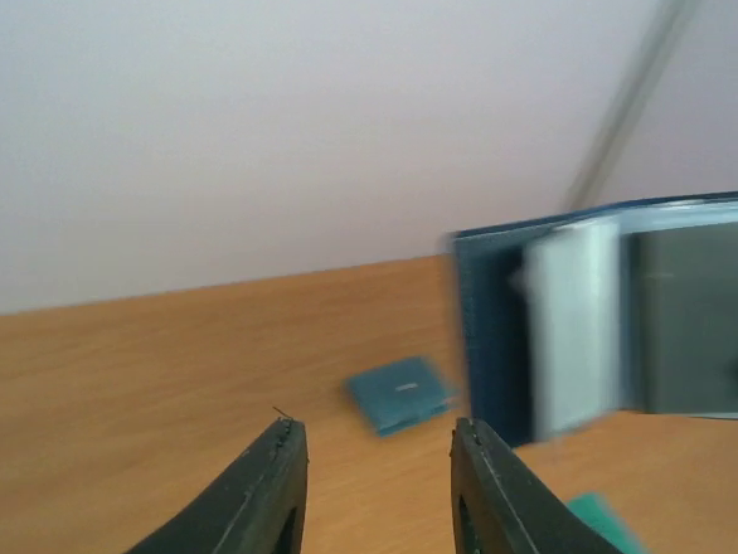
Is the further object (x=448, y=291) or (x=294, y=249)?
(x=448, y=291)

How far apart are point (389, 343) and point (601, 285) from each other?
424 mm

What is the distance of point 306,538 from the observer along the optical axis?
15.97 inches

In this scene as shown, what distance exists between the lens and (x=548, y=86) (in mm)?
716

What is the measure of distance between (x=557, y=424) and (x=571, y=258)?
0.222 ft

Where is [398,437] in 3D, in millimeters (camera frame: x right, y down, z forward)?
(30, 164, 504)

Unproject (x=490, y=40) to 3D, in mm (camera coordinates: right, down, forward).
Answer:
(155, -301, 620)

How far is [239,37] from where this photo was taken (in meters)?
0.477

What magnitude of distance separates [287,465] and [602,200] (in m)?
0.936

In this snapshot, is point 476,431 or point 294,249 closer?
point 476,431

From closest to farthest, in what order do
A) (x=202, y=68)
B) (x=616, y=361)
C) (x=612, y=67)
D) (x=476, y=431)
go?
(x=476, y=431), (x=616, y=361), (x=202, y=68), (x=612, y=67)

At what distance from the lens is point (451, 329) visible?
66.8 centimetres

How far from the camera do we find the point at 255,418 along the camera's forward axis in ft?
1.595

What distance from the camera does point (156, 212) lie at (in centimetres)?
54.5

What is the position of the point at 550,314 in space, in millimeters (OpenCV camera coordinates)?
(71, 14, 190)

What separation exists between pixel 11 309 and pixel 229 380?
250 millimetres

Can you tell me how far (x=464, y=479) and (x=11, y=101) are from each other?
50.3 cm

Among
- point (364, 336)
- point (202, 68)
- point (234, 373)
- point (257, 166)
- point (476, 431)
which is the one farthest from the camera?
point (364, 336)

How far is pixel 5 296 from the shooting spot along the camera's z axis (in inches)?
20.48

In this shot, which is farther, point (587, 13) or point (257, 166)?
point (587, 13)

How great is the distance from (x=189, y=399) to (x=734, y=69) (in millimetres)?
838

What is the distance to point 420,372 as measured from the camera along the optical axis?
21.83 inches

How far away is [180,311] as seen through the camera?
1.916ft
